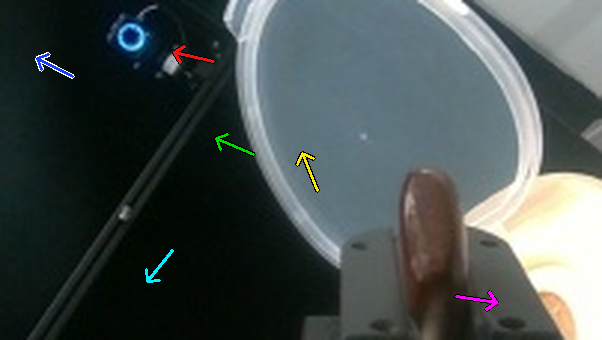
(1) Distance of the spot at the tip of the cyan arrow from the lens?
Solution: about 49.6 in
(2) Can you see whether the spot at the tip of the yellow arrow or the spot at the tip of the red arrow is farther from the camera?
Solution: the spot at the tip of the red arrow
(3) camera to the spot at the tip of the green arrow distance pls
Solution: about 56.5 in
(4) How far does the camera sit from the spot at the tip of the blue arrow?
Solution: about 53.7 in
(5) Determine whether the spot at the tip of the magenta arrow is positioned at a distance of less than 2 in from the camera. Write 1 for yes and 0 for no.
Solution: 0
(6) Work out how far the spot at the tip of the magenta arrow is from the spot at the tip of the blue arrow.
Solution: about 55.6 in
